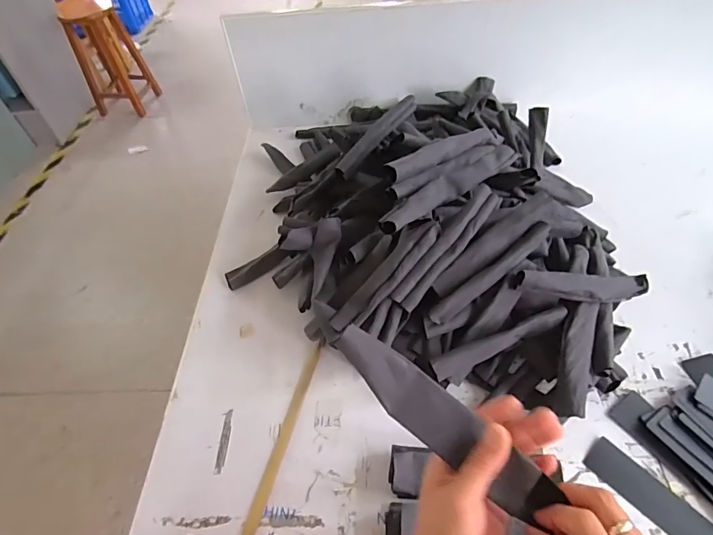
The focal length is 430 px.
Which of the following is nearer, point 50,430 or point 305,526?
point 305,526

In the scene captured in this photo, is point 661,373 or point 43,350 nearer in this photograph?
point 661,373

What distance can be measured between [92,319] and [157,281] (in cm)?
27.5

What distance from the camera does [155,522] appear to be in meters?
0.507

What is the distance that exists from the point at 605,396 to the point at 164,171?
238.7 cm

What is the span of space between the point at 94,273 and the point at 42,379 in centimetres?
54.0

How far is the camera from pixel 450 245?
1.795ft

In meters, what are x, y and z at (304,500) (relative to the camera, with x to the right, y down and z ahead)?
(-0.062, 0.276, 0.514)

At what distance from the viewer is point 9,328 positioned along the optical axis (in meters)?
1.674

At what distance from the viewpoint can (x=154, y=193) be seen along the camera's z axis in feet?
7.434

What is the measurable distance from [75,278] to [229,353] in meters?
1.595

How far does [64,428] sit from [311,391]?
1212 mm

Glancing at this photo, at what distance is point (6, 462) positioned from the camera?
1287mm

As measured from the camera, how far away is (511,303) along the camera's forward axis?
0.566 m

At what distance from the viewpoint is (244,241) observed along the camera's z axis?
81.0cm

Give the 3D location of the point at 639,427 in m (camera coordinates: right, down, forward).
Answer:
(0.349, 0.197, 0.535)

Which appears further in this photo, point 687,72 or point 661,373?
point 687,72

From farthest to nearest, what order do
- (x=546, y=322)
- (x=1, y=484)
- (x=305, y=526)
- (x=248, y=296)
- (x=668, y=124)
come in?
1. (x=1, y=484)
2. (x=668, y=124)
3. (x=248, y=296)
4. (x=546, y=322)
5. (x=305, y=526)

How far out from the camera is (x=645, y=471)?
0.512 metres

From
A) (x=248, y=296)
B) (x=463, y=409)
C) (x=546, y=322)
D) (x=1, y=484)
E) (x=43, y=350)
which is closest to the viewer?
(x=463, y=409)

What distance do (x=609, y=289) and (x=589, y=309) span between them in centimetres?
3.7

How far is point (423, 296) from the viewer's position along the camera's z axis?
552 millimetres

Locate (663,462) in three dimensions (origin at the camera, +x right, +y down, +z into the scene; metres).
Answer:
(0.363, 0.231, 0.513)
